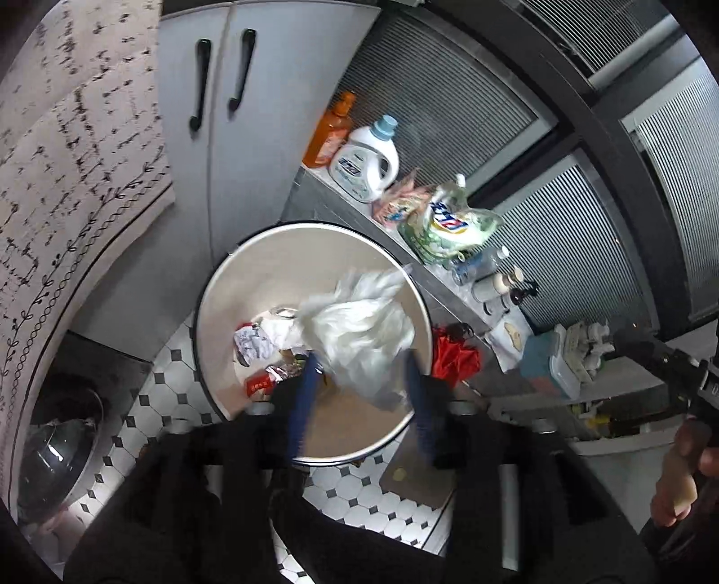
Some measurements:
How far from the camera would you say pixel [352, 218] is (cm)?
79.1

Need depth of pixel [449, 58] from the camera. I need it in cm.
42.8

Please identify which of pixel [531, 248] and pixel [520, 337] is nearest the camera.
pixel [531, 248]

For this image, determine the depth of pixel [458, 164]. I need it in cm.
63.2

Is the camera closer to pixel [320, 463] than to pixel [555, 260]? (yes/no)
yes

Estimate, in the real 3D scene, the distance from pixel [531, 248] to pixel [320, 463]. I need it in cm.
77.0

Tell me how far it is between pixel [449, 58] and pixel [458, 164]. I need it in cm.
28.3

